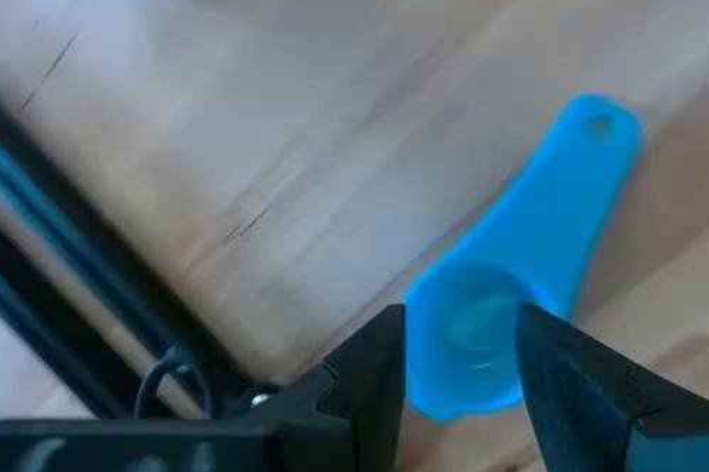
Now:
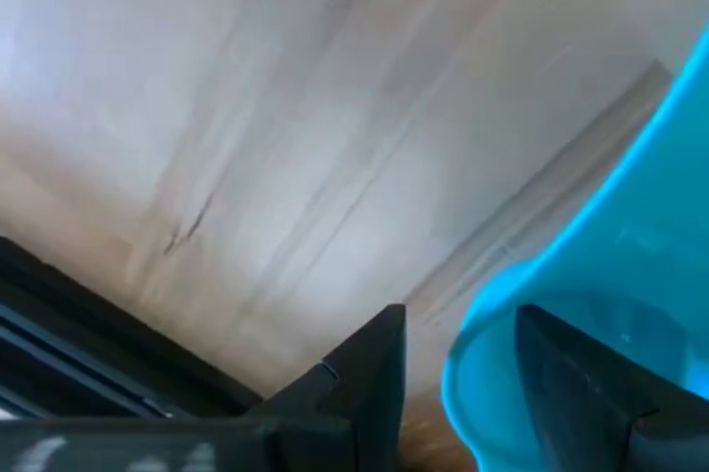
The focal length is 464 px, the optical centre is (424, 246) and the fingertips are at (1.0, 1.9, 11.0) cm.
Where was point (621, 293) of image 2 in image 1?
[499, 269]
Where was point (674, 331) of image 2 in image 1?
[525, 291]
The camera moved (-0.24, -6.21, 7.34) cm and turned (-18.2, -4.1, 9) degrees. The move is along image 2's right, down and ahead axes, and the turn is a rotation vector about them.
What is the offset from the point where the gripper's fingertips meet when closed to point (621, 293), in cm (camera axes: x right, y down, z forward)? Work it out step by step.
Same point in image 1: (499, 269)
Lens distortion: small
With the camera's turn undone = (499, 269) rotated by (18.2, 4.1, -9) degrees = (528, 103)
Disparity in y = 103 − 293 = -190 px
Pixels from centre = 103 − 246 = -143 px
Depth = (focal length × move down − pixels from centre × move ahead) ÷ disparity = (464 × (-6.21) − (-143) × 7.34) ÷ (-190) = (-2881.44 − (-1049.62)) ÷ (-190) = -1831.82 ÷ (-190) = 9.6 cm
Right of the camera = (x − centre x) × depth ÷ focal length = (621 − 424) × 9.6 ÷ 464 = 4.1 cm
Down from the camera = (y − centre y) × depth ÷ focal length = (293 − 246) × 9.6 ÷ 464 = 1.0 cm
From the fingertips = (right, down, depth) − fingertips = (4.1, 1.0, 9.6) − (1.0, 1.9, 11.0) = (3.1, -0.9, -1.4) cm
Between the fingers? maybe
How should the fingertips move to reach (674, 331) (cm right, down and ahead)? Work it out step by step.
Same point in image 1: (525, 291)
Lens distortion: small
With the camera's turn undone = (525, 291) rotated by (18.2, 4.1, -9) degrees = (558, 122)
Disparity in y = 122 − 331 = -209 px
Pixels from centre = 122 − 246 = -124 px
Depth = (focal length × move down − pixels from centre × move ahead) ÷ disparity = (464 × (-6.21) − (-124) × 7.34) ÷ (-209) = (-2881.44 − (-910.16)) ÷ (-209) = -1971.28 ÷ (-209) = 9.4 cm
Right of the camera = (x − centre x) × depth ÷ focal length = (674 − 424) × 9.4 ÷ 464 = 5.1 cm
Down from the camera = (y − centre y) × depth ÷ focal length = (331 − 246) × 9.4 ÷ 464 = 1.7 cm
From the fingertips = (right, down, depth) − fingertips = (5.1, 1.7, 9.4) − (1.0, 1.9, 11.0) = (4.1, -0.2, -1.6) cm
Between the fingers? maybe
